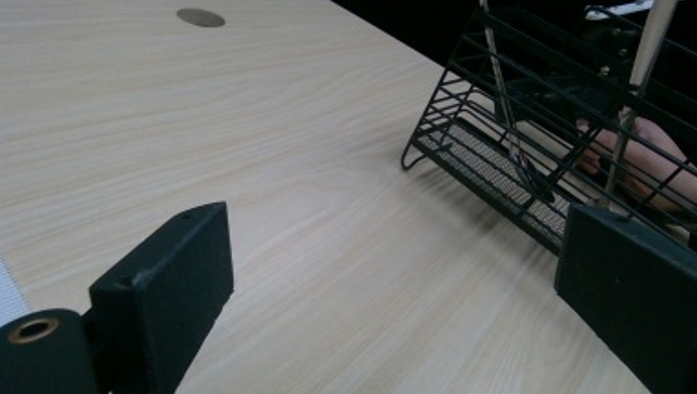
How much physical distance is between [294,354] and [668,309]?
0.505ft

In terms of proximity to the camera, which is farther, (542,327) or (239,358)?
(542,327)

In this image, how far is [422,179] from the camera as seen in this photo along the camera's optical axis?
0.321 m

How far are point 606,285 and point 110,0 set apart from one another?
486 millimetres

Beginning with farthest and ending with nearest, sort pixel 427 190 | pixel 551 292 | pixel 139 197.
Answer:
pixel 427 190 → pixel 551 292 → pixel 139 197

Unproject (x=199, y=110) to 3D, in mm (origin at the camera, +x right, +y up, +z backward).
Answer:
(-114, 67, -306)

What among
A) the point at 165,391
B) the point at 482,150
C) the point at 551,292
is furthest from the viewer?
the point at 482,150

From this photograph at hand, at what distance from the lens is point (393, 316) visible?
21.5cm

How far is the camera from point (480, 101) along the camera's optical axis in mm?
489

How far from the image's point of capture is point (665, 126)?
0.632 ft

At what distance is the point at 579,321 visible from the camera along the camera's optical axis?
9.81 inches

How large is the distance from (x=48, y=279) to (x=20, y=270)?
13 mm

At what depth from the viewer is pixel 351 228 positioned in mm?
257

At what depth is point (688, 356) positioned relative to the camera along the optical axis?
0.204 ft

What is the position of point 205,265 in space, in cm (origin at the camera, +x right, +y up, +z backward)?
(-2.9, -1.4, -8.2)

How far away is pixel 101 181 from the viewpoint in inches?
9.03

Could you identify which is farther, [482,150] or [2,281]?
[482,150]

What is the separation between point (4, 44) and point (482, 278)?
0.384m

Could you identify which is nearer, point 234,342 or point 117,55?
point 234,342

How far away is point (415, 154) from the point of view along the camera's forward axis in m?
0.346

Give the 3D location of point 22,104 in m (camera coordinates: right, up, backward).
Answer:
(-0.209, 0.059, -0.259)

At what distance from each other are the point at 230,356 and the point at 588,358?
0.665ft

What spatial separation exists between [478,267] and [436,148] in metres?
0.111
